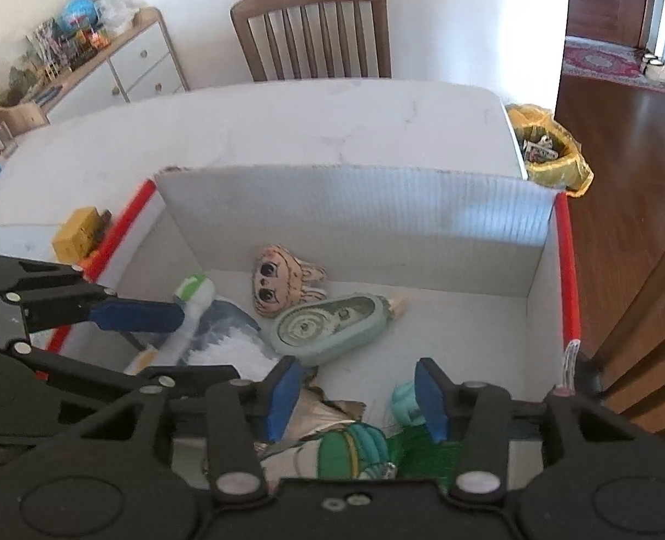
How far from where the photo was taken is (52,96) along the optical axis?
817mm

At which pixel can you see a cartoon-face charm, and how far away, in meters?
[281, 278], 0.291 meters

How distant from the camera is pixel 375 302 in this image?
279mm

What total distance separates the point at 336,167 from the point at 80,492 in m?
0.21

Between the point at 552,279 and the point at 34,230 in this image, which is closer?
the point at 552,279

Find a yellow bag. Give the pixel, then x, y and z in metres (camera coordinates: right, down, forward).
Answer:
[548, 144], at (0.658, -0.388, 1.082)

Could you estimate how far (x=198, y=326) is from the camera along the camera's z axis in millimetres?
257

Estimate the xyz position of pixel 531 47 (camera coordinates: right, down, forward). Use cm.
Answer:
(58.5, -67.2, 98.1)

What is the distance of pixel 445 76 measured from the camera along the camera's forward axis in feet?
3.76

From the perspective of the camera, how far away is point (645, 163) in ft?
4.46

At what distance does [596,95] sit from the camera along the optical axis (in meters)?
1.70

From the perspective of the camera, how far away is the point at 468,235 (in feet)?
0.80

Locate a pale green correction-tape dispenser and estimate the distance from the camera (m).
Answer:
(329, 325), 0.274 m

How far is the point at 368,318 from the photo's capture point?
0.885 feet

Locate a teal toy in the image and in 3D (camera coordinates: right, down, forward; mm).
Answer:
[403, 401], at (43, 80, 237)

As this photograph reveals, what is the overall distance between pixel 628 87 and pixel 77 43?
2.67 m

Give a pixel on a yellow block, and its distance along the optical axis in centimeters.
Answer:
(78, 232), 38.1 centimeters

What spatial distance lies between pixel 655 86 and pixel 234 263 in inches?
105.42

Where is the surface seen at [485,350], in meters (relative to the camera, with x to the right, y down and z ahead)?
(0.103, 0.055, 0.259)

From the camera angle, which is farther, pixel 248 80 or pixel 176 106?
pixel 248 80

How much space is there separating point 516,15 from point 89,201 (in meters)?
1.15

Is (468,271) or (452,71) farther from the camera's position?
(452,71)
